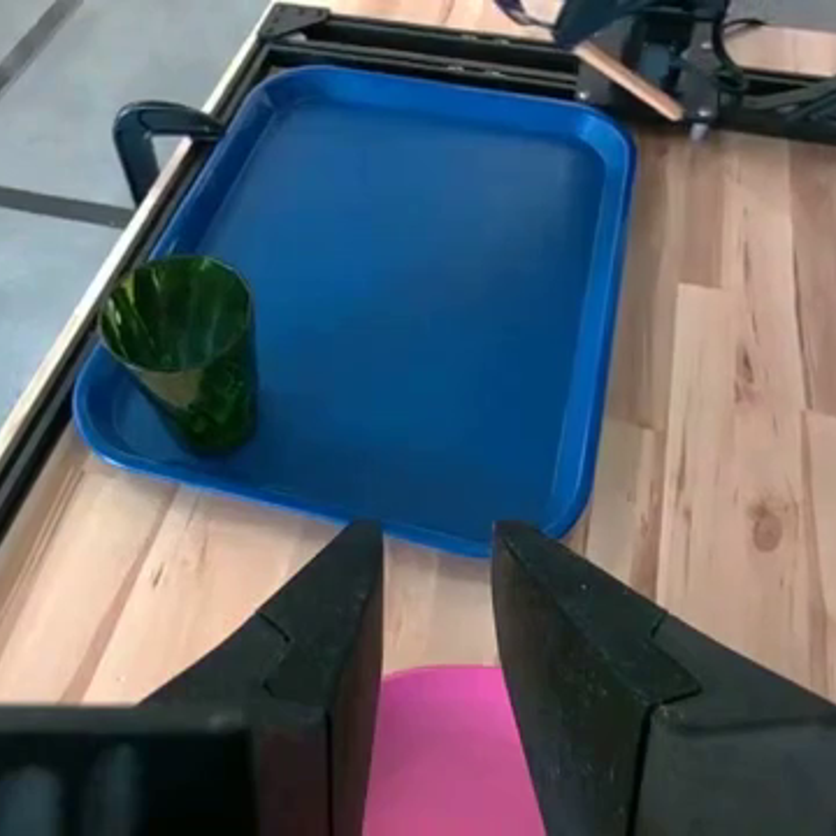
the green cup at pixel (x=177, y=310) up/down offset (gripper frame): 3.8 centimeters down
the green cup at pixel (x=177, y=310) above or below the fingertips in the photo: above
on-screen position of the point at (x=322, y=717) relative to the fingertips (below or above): below
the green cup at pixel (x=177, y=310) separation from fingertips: 39.7 centimeters
